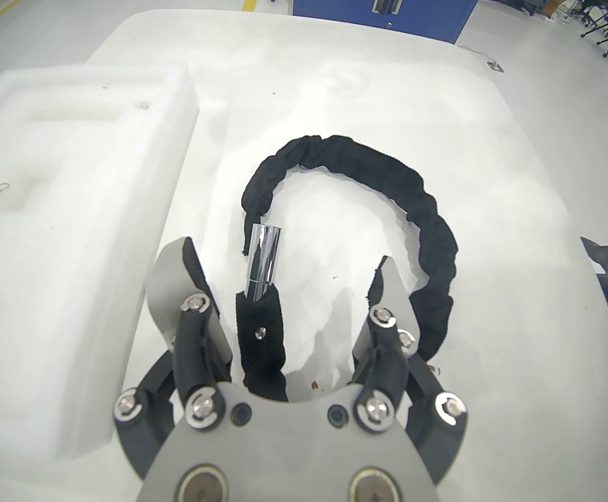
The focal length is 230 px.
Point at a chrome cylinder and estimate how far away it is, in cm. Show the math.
Location: (264, 236)
Endpoints: (256, 301), (266, 225)
Apparent size = √((266 − 256)² + (301 − 225)²) = 77 px
Physical size ≈ 4.5 cm
Distance = focal length × physical size ÷ apparent size = 230 × 4.5 ÷ 77 = 13.4 cm
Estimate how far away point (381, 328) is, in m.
0.08
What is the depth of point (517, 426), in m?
0.14
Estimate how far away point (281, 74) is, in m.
0.28
